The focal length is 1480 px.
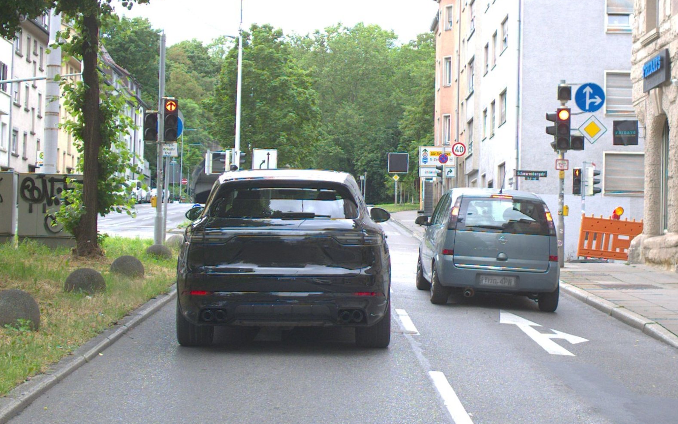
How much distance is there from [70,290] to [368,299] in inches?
222

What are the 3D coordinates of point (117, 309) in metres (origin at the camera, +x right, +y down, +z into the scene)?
(-2.37, 1.04, 15.79)

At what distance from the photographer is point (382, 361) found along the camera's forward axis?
510 inches

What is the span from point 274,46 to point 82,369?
208 ft

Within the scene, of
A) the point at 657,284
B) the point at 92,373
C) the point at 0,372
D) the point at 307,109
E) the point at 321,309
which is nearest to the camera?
the point at 0,372

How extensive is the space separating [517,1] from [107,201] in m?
34.6

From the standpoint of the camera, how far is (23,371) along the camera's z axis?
1070cm

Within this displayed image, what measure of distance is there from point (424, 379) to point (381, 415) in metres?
1.93

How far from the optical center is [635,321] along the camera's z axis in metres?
18.9

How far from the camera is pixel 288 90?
243 feet

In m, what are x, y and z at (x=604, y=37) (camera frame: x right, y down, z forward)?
(8.87, -5.78, 49.31)

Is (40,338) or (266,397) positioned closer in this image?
(266,397)

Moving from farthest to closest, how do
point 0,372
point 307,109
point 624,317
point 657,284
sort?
1. point 307,109
2. point 657,284
3. point 624,317
4. point 0,372

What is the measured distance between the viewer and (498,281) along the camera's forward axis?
63.0 feet

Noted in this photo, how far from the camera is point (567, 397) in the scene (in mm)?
11333

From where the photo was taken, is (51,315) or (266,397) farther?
(51,315)

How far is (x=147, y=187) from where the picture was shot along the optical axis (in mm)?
23448

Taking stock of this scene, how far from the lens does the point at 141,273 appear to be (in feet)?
67.1

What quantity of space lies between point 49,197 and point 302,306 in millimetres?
13608

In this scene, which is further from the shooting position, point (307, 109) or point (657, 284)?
point (307, 109)

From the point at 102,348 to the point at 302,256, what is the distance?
1.91 m

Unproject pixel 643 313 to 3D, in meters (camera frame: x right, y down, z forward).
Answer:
(3.90, 1.29, 18.94)

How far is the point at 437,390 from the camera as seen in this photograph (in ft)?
36.7
